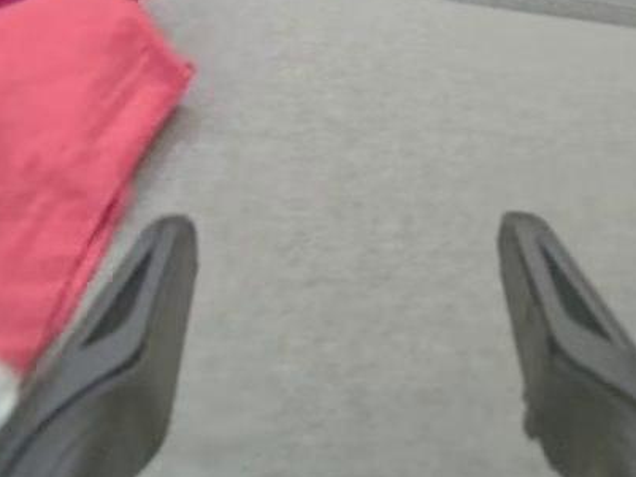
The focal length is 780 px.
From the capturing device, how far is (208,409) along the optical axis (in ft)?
0.596

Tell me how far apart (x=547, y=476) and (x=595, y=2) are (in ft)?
1.728

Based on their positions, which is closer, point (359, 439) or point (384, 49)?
point (359, 439)

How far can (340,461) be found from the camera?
0.581 ft

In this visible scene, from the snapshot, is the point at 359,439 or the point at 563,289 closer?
the point at 563,289

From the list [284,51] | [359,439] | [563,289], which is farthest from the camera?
[284,51]

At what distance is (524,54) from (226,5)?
14.2 centimetres

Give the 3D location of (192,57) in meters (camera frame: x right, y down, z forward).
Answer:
(-0.049, -0.072, 0.305)

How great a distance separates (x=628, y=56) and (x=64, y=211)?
0.291 metres

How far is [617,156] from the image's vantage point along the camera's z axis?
0.291 meters

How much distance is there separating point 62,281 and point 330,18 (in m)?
0.211

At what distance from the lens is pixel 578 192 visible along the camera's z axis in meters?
0.267

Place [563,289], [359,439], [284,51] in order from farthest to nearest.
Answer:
1. [284,51]
2. [359,439]
3. [563,289]

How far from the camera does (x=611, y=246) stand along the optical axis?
0.806ft

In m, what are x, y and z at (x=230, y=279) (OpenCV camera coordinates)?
(-0.023, 0.011, 0.211)

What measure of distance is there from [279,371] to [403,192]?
0.085 meters

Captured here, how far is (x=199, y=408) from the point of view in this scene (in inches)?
7.15

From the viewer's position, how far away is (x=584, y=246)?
24.3 centimetres

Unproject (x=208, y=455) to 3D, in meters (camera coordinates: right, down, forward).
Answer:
(-0.023, 0.047, 0.174)

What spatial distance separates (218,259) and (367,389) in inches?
2.22

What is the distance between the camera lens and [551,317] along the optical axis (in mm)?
87

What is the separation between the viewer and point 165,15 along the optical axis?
33.5 cm
